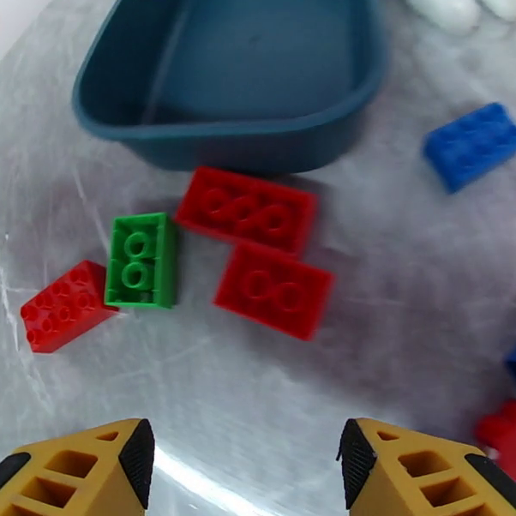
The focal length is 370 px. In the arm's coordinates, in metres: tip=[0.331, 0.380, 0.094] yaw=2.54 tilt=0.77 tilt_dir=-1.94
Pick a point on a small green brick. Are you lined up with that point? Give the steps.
Small green brick: pixel (141, 274)
Spot straight below the gripper: (286, 400)
Offset right in the picture: about -0.073 m
Offset up in the picture: about 0.065 m
Picture right, in the arm's axes = (cos(yaw), sin(yaw)) = (cos(2.54), sin(2.54)) = (-0.824, 0.566)
Picture up, in the arm's axes = (-sin(yaw), cos(yaw)) = (-0.566, -0.824)
Move = offset right * picture right + offset up * picture up = -0.073 * (-0.824, 0.566) + 0.065 * (-0.566, -0.824) = (0.023, -0.095) m
New position = tip + move = (0.331, 0.380) + (0.023, -0.095) = (0.354, 0.285) m
Distance to move = sqrt(0.023^2 + (-0.095)^2) = 0.098 m
Lined up (within 0.02 m)? 0.098 >= 0.02, so no
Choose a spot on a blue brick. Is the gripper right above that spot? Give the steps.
Blue brick: pixel (465, 149)
Spot straight below the gripper: (286, 400)
Offset right in the picture: about 0.104 m
Offset up in the picture: about 0.119 m
Picture right, in the arm's axes = (cos(yaw), sin(yaw)) = (cos(2.54), sin(2.54)) = (-0.824, 0.566)
Picture up, in the arm's axes = (-sin(yaw), cos(yaw)) = (-0.566, -0.824)
Move = offset right * picture right + offset up * picture up = 0.104 * (-0.824, 0.566) + 0.119 * (-0.566, -0.824) = (-0.153, -0.039) m
New position = tip + move = (0.331, 0.380) + (-0.153, -0.039) = (0.178, 0.341) m
Distance to move = sqrt((-0.153)^2 + (-0.039)^2) = 0.158 m
Lined up (within 0.02 m)? 0.158 >= 0.02, so no
